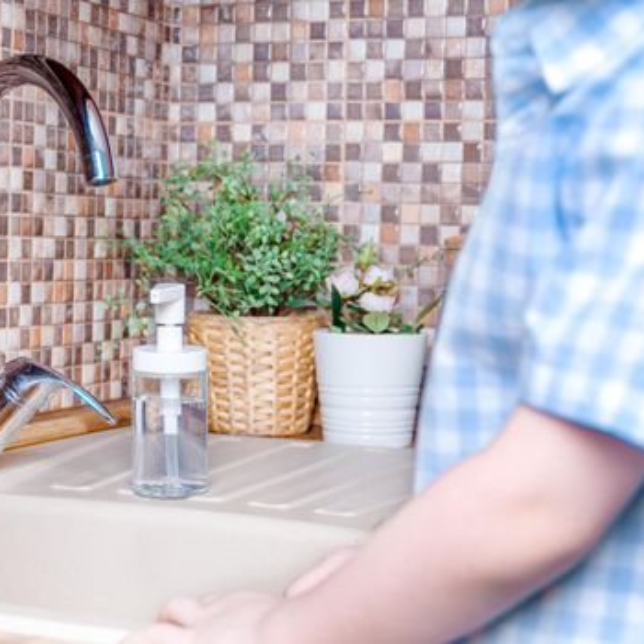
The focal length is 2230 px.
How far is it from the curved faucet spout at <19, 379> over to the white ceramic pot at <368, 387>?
0.39 m
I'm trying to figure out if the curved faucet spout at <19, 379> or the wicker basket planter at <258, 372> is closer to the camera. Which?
The curved faucet spout
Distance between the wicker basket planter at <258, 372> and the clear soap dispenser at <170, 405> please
0.25 m
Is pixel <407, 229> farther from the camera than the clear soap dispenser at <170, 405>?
Yes
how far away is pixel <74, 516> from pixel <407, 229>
0.53 m
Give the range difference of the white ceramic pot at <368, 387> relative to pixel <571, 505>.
0.91 m
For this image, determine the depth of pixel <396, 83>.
2.14 m
